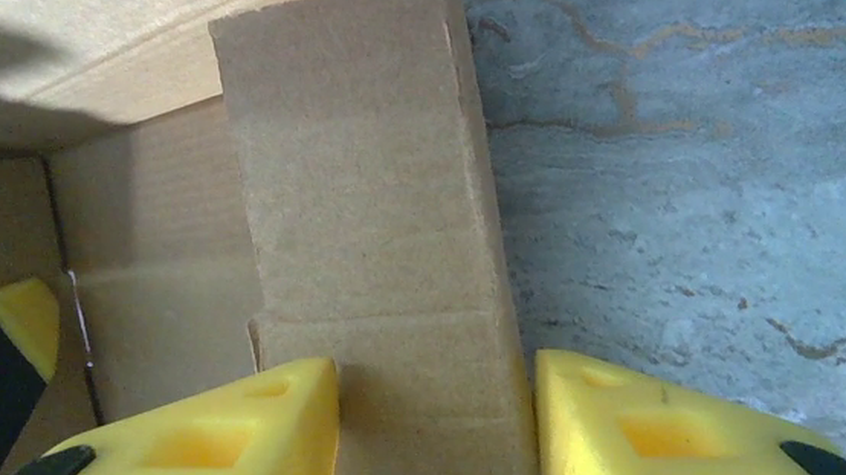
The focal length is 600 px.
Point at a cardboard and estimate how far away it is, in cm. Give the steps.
Position in the image: (351, 92)
Edges: (261, 283), (499, 242)
Apparent span = sqrt((499 - 261)^2 + (283 - 242)^2) = 242 px
True span: about 4.1 cm
Distance = focal length * true span / apparent span = 600 * 4.1 / 242 = 10.2 cm
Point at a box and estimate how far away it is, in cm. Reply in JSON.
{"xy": [216, 240], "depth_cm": 18.7}
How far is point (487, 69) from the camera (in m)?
0.128
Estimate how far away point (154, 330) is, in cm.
21.0
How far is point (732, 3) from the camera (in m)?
0.099
